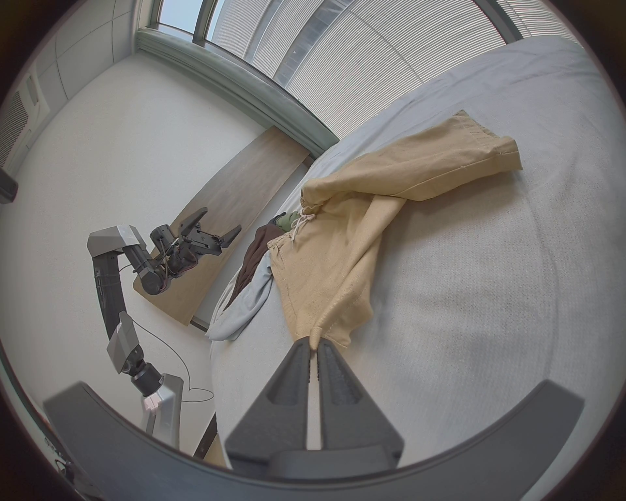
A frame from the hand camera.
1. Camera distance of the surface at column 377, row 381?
110 mm
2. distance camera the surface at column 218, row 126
1006 mm
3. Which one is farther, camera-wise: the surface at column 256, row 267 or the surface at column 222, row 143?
the surface at column 222, row 143
